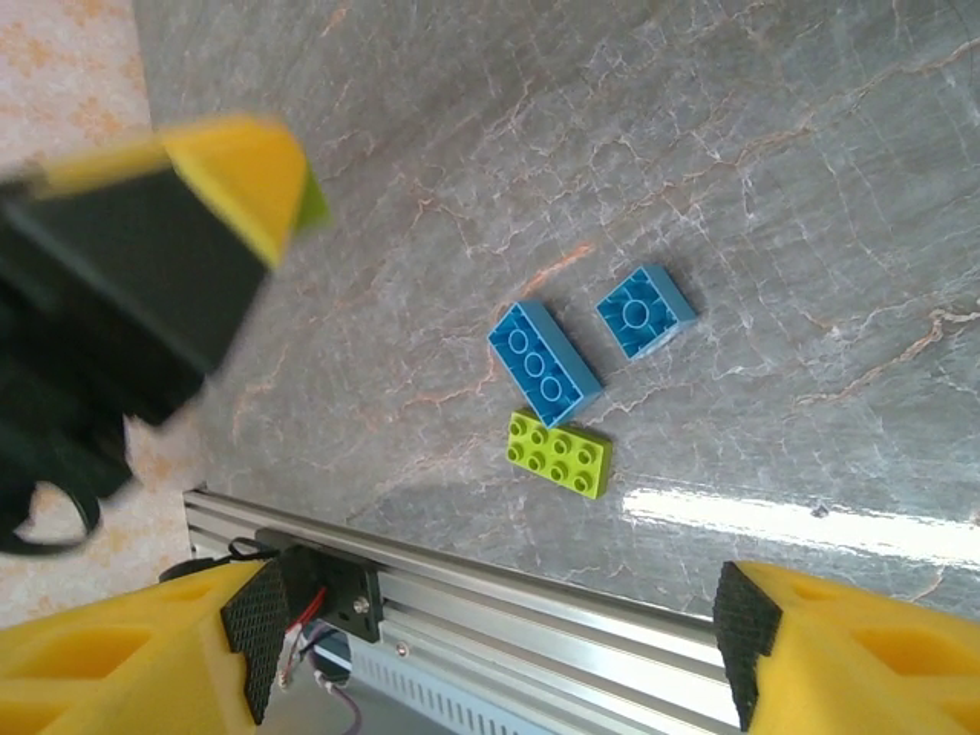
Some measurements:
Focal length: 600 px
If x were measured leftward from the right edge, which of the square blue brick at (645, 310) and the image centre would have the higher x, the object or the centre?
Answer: the centre
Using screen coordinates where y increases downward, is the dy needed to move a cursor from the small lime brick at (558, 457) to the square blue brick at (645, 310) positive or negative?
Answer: negative
